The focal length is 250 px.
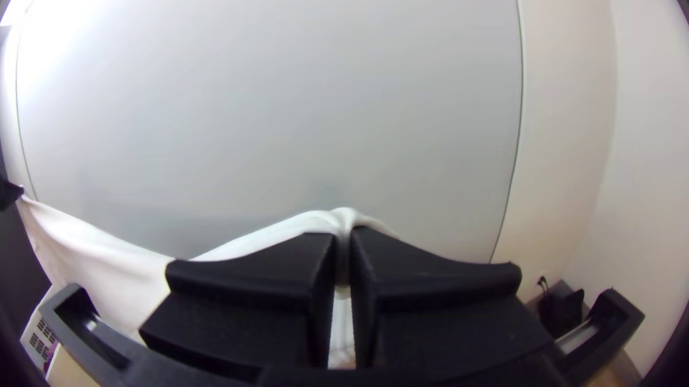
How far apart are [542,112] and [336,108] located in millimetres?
634

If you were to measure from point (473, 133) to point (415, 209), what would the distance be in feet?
0.81

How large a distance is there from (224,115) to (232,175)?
0.437ft

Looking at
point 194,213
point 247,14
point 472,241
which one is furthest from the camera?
point 472,241

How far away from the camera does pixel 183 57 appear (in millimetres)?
396

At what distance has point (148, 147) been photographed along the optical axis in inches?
17.36

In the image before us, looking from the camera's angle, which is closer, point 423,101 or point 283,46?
point 283,46

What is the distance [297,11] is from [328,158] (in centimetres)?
31.4

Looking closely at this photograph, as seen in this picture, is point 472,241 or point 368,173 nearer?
point 368,173

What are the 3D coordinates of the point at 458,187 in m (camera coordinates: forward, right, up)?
(0.613, 0.303, -0.062)

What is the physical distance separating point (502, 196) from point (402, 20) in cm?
58.8

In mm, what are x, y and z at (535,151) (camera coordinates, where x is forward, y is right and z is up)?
(618, 611, 41)

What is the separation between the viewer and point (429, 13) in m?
0.45

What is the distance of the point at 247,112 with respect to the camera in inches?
18.26

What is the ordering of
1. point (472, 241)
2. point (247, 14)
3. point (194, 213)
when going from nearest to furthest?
point (247, 14) → point (194, 213) → point (472, 241)

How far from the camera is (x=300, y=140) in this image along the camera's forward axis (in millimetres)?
502

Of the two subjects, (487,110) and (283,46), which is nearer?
(283,46)

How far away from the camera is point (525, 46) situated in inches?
19.36

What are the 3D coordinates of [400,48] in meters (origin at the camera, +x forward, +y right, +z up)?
(0.468, 0.117, 0.244)

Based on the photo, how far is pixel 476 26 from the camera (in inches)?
18.54

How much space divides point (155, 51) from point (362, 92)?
472mm

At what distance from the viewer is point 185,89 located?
1.380ft

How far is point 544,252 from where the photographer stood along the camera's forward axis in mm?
860
